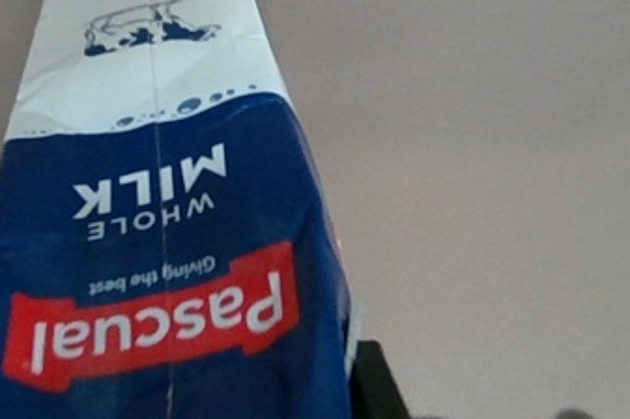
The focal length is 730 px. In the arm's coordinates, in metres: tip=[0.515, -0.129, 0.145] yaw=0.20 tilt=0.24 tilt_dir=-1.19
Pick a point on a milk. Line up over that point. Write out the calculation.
Milk: pixel (159, 309)
Spot straight below the gripper: (184, 124)
Error right in the image ≈ -0.003 m
Error up in the image ≈ 0.031 m (measured in the arm's xy plane; from this camera angle, the point appears below the landing spot)
Image right, in the arm's axes = (cos(yaw), sin(yaw)) = (cos(0.20), sin(0.20)) = (0.980, 0.199)
Image up, in the arm's axes = (-sin(yaw), cos(yaw)) = (-0.199, 0.980)
Move = error right × image right + error up × image up = -0.003 × (0.980, 0.199) + 0.031 × (-0.199, 0.980) = (-0.009, 0.030) m
New position = tip + move = (0.515, -0.129) + (-0.009, 0.030) = (0.506, -0.099) m
Length of the move = √((-0.009)² + 0.030²) = 0.031 m
Already lined up (within 0.02 m)? 0.031 ≥ 0.02, so no
